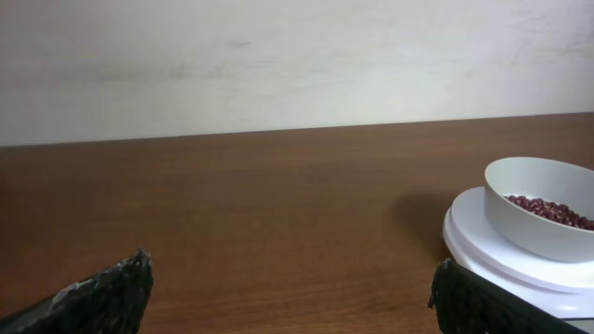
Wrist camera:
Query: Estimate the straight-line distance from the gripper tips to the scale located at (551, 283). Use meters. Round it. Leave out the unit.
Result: 0.27
